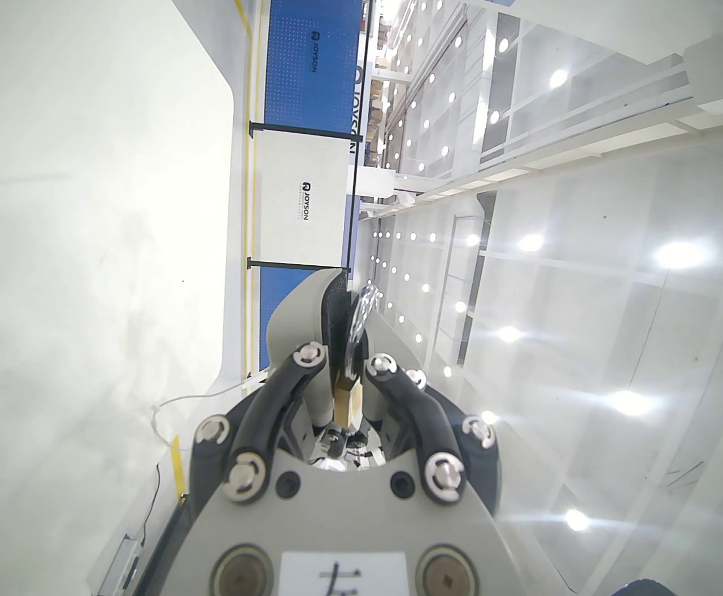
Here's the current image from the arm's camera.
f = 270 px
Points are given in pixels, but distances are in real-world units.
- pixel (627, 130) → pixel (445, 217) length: 4890 mm
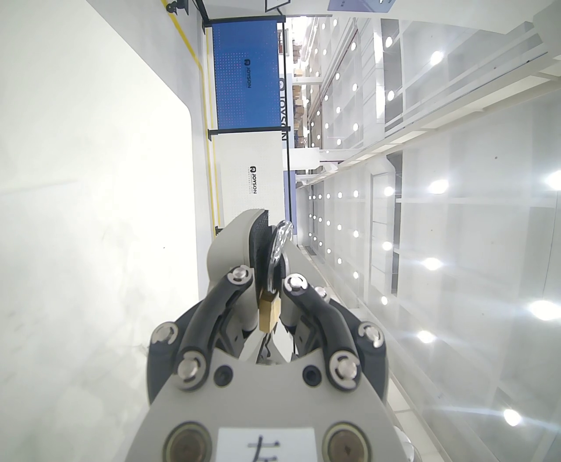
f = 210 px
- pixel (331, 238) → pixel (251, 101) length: 8786 mm
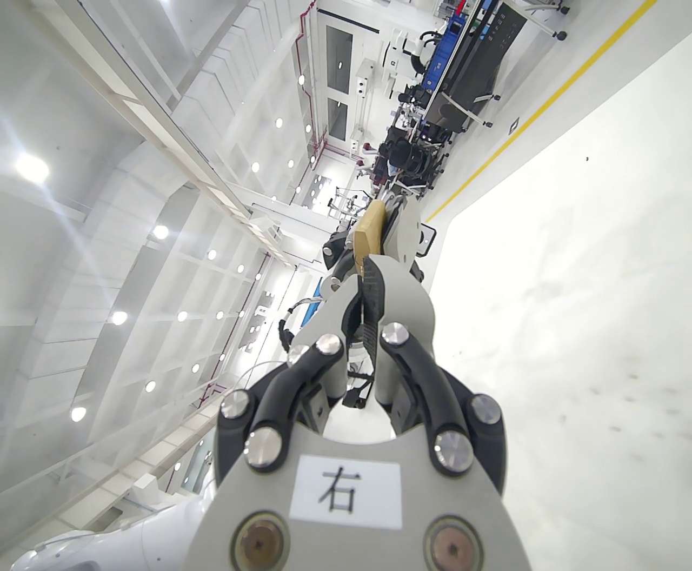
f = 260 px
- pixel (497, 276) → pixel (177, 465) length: 7869 mm
